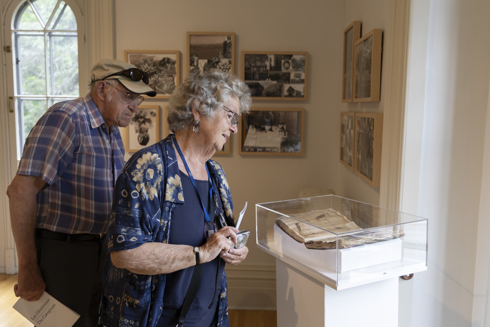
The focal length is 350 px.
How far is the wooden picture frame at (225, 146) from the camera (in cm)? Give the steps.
Endpoints: (230, 137), (215, 154)
Real size ≈ 21.2 cm
Apparent size = √((230 − 215)² + (154 − 137)²) = 23 px
Distance from the camera = focal length × real size ÷ apparent size = 350 × 21.2 ÷ 23 = 322.6 cm
